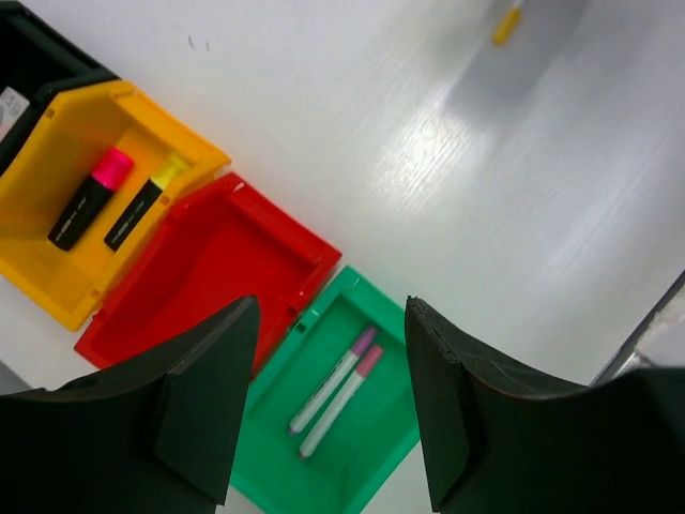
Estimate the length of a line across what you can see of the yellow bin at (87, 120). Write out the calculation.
Physical size ≈ 17.9 cm
Edge pixels: (8, 278), (161, 109)
Size in the image = √((161 - 8)² + (278 - 109)²) = 228 px
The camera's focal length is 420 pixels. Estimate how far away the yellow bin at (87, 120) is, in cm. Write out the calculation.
Distance = focal length × physical size / size in the image = 420 × 17.9 / 228 = 33.0 cm
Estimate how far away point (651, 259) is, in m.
0.365
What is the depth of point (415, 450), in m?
0.374
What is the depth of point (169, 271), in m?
0.351
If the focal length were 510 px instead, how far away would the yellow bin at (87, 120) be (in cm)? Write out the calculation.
Distance = focal length × physical size / size in the image = 510 × 17.9 / 228 = 40.0 cm
